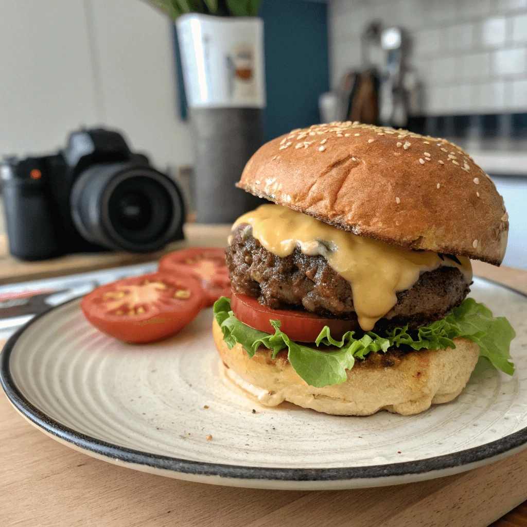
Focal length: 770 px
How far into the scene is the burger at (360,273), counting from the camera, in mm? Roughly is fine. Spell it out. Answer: Three hundred ten millimetres
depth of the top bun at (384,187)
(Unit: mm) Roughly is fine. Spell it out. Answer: Three hundred four millimetres
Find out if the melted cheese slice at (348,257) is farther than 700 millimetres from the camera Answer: No
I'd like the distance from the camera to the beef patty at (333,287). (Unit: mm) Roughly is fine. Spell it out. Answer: Three hundred sixteen millimetres
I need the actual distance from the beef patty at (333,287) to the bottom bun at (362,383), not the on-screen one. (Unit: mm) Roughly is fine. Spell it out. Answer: Forty-one millimetres
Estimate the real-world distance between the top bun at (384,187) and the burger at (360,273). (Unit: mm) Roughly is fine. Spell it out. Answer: Thirty-six millimetres
